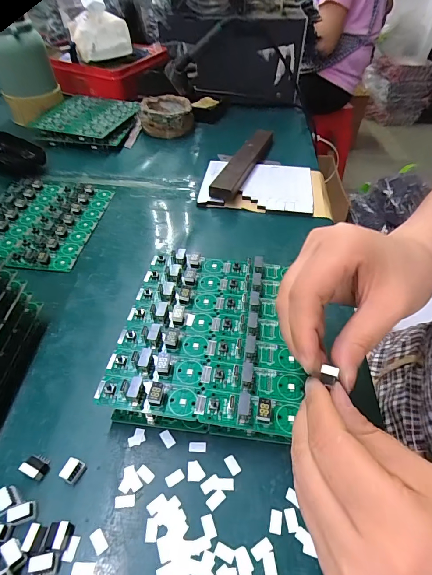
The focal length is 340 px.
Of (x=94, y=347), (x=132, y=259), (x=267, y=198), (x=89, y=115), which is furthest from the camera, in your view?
(x=89, y=115)

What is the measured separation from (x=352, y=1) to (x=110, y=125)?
1095 mm

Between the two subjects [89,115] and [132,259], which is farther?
[89,115]

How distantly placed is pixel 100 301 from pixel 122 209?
0.480 feet

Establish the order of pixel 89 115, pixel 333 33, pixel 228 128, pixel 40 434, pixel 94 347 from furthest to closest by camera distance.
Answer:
pixel 333 33
pixel 228 128
pixel 89 115
pixel 94 347
pixel 40 434

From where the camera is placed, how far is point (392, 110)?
2.349 meters

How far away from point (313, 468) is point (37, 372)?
0.216 meters

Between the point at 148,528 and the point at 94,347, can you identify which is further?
the point at 94,347

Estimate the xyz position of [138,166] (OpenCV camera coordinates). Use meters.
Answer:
(-0.112, -0.173, 0.483)

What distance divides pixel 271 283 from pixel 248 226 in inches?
4.97

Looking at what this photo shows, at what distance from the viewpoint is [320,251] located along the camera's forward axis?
18.1cm

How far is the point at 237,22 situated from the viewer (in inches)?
20.38

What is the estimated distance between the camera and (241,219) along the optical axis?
405 millimetres

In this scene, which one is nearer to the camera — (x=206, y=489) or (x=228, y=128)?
(x=206, y=489)

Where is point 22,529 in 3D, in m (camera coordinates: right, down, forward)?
(-0.110, 0.138, 0.192)

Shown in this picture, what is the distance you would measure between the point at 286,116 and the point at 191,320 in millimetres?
523

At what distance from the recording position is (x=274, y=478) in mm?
212

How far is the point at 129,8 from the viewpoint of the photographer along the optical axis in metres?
0.754

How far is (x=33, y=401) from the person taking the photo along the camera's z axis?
9.68 inches

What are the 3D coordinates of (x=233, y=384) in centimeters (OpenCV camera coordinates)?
(1.2, 6.5, 22.5)

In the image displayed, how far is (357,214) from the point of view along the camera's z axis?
3.764 feet

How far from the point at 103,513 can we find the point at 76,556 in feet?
0.073

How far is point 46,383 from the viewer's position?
255mm
